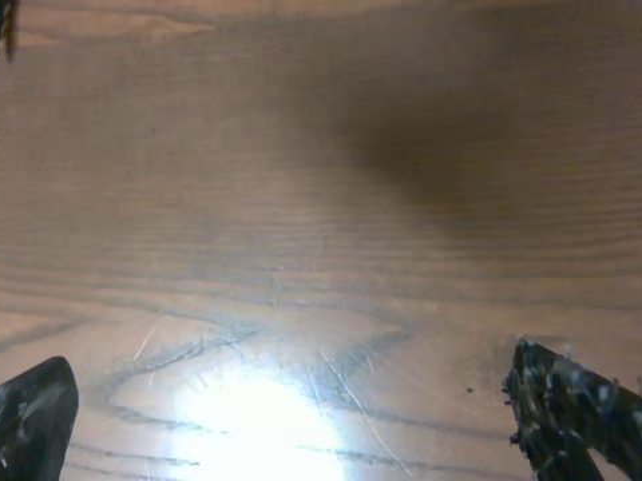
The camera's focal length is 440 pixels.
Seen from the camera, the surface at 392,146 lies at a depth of 24.4 cm.
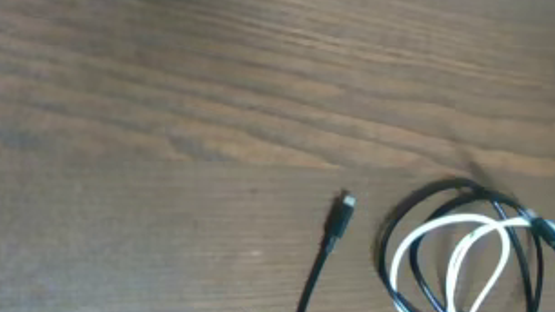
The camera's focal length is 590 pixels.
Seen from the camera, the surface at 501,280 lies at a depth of 41.0 cm.
